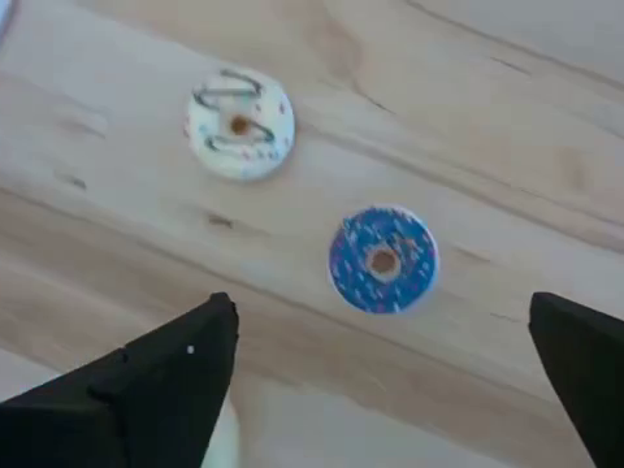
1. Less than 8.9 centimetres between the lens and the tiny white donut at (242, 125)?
no
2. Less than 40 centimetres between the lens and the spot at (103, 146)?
yes
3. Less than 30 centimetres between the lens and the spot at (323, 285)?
yes
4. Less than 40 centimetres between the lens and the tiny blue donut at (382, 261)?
yes
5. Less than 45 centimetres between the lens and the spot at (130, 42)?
yes
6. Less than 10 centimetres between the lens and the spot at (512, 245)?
no
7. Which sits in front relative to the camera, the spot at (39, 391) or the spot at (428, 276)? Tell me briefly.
The nearer one is the spot at (39, 391).
